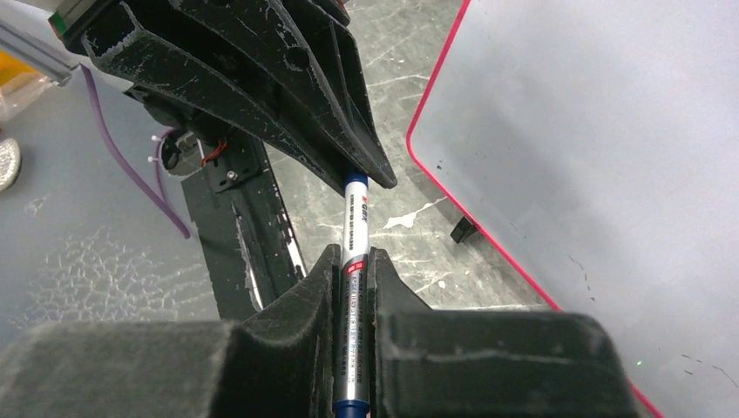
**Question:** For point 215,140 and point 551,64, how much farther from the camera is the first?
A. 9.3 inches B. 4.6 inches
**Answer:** A

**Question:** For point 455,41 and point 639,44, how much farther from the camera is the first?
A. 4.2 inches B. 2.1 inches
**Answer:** A

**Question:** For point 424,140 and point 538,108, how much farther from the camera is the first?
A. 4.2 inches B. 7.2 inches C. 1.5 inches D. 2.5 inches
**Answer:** A

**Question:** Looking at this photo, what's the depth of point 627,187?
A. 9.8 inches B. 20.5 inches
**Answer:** A

